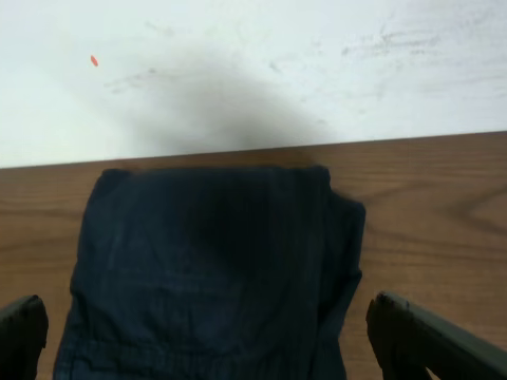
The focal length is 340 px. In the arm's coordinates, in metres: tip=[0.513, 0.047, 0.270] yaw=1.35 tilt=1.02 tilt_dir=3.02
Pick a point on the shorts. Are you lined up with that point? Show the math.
Shorts: at (216, 276)
Going straight down, the gripper lands at: (253, 376)
Gap right in the picture ≈ -0.029 m
Gap up in the picture ≈ 0.085 m
Picture right, in the arm's axes = (cos(yaw), sin(yaw)) = (cos(1.35), sin(1.35)) = (0.219, 0.976)
Picture up, in the arm's axes = (-sin(yaw), cos(yaw)) = (-0.976, 0.219)
Move = gap right · picture right + gap up · picture up = -0.029 · (0.219, 0.976) + 0.085 · (-0.976, 0.219) = (-0.089, -0.010) m
New position = tip + move = (0.513, 0.047) + (-0.089, -0.010) = (0.424, 0.037) m
Distance to move = √((-0.089)² + (-0.010)²) = 0.090 m
Lined up (within 0.02 m)? 0.090 ≥ 0.02, so no
